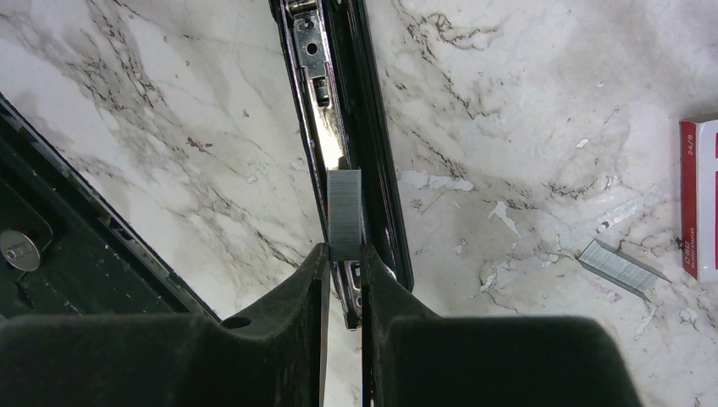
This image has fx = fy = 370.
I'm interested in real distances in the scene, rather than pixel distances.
How far from the spot at pixel (606, 304) is the spot at pixel (555, 74)?
Answer: Best guess: 113 mm.
At what distance from the camera does the spot at pixel (359, 140) appear?
Answer: About 158 mm from the camera.
By how much does the camera's distance to the spot at pixel (606, 304) exceed its distance to the spot at pixel (481, 366)?
Answer: 145 mm behind.
Which is closer to where the photo was taken from, the spot at pixel (116, 134) or the spot at pixel (290, 280)?
Answer: The spot at pixel (290, 280) is the nearer one.
is the spot at pixel (351, 379) more distant from the lens than the spot at pixel (555, 74)
(Y/N)
Answer: Y.
If I drew a straight line from the spot at pixel (116, 134) to the spot at pixel (481, 366), how long would it be?
Answer: Roughly 227 mm.
